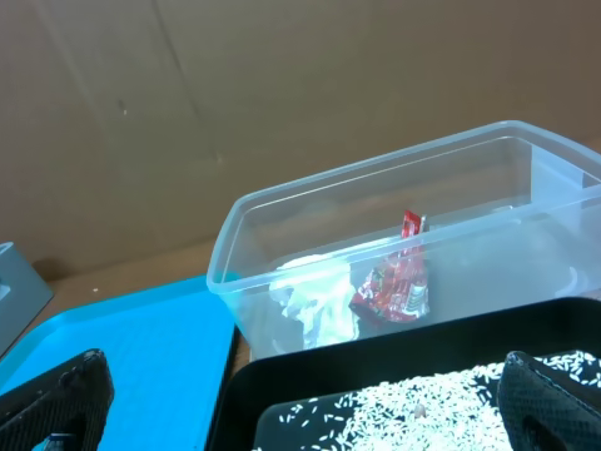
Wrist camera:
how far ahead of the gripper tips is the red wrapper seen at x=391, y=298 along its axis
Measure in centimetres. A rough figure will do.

~19 cm

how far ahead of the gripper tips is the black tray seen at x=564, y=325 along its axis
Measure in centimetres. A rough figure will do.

~15 cm

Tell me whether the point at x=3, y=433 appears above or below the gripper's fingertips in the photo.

below

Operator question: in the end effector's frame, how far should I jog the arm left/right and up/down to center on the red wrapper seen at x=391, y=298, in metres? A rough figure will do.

right by 0.07 m, down by 0.11 m

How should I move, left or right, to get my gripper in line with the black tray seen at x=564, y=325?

right

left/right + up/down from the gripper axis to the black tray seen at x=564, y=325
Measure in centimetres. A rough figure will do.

right by 18 cm, down by 11 cm

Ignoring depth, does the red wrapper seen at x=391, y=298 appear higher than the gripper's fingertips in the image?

yes

